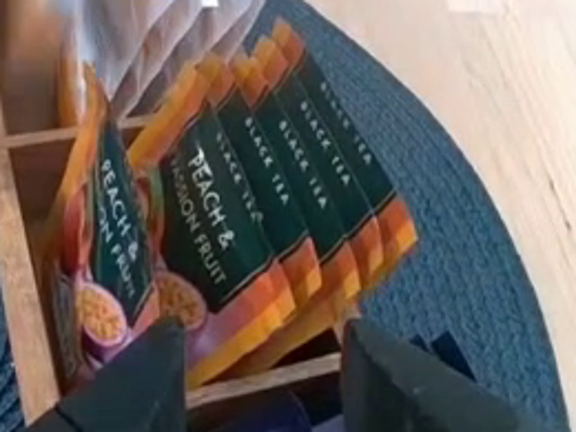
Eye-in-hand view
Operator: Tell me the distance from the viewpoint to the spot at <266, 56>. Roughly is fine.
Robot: About 181 millimetres from the camera.
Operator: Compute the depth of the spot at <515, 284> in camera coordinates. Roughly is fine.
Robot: Somewhere near 241 millimetres.
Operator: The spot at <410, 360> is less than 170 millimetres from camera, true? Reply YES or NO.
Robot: YES
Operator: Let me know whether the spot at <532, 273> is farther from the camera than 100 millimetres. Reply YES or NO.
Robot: YES
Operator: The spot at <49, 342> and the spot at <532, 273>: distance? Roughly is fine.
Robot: The distance is about 163 millimetres.
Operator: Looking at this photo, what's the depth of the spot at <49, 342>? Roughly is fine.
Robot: It's about 158 millimetres away.
